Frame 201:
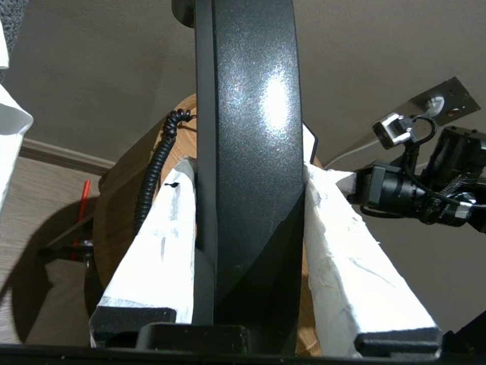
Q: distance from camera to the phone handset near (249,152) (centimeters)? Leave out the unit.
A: 9.6
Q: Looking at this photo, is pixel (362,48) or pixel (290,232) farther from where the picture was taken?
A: pixel (362,48)
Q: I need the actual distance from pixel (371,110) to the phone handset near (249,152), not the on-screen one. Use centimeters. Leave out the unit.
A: 75.8
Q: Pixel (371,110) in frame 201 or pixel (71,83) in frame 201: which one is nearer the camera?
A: pixel (71,83) in frame 201
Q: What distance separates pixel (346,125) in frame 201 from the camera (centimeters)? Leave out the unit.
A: 82.4
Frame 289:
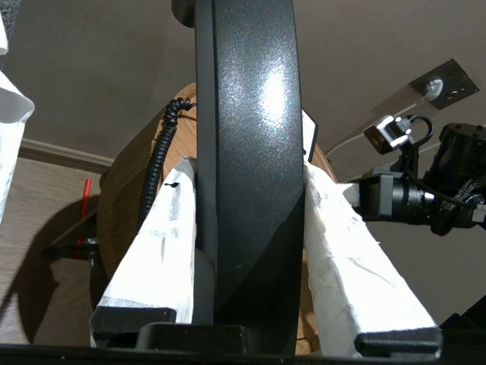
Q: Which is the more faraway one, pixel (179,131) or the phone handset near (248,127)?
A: pixel (179,131)
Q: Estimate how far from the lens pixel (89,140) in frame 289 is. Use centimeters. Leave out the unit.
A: 75.6
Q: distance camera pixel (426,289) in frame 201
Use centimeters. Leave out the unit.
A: 98.5
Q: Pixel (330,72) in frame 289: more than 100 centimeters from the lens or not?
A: No.
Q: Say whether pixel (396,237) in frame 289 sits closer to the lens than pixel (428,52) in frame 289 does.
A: No.
